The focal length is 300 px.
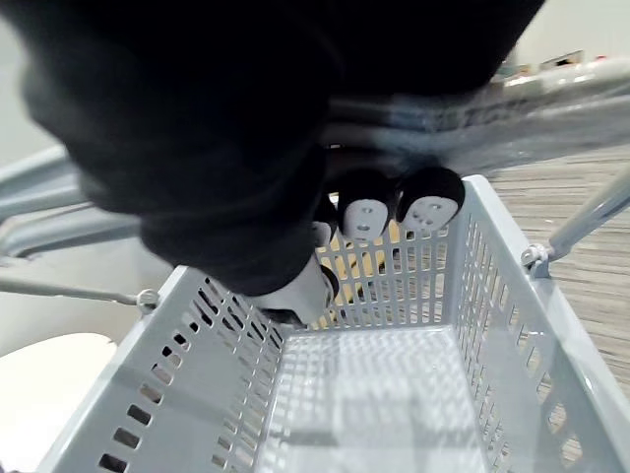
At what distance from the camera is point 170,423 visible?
0.726 feet

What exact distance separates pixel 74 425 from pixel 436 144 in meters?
0.224

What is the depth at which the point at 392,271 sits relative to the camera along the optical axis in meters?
0.328

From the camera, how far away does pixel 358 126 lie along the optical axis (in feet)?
0.249

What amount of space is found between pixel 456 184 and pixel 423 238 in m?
0.232

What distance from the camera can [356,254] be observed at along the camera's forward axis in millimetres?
327

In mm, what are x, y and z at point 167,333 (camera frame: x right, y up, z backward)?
(-110, -67, -234)

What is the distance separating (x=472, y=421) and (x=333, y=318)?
0.185 metres

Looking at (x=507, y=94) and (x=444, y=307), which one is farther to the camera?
(x=444, y=307)

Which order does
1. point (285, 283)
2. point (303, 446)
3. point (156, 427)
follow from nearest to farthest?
point (285, 283) < point (156, 427) < point (303, 446)

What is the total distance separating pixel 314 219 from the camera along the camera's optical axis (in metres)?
0.091

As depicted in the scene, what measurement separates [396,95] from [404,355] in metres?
0.334

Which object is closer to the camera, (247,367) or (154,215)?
(154,215)

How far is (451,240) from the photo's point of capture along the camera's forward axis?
0.289 meters

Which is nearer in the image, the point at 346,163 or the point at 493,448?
the point at 346,163

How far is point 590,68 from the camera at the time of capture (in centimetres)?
6.4

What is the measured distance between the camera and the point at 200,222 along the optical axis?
0.219 feet

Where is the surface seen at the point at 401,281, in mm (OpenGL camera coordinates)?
(115, -41, -365)

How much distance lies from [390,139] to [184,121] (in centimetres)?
5.1

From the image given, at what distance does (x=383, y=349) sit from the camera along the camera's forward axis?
360 mm

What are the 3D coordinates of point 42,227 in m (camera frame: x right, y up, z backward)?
(-0.087, 0.007, -0.097)

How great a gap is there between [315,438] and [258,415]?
0.065 meters

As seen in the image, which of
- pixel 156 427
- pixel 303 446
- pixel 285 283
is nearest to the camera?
pixel 285 283
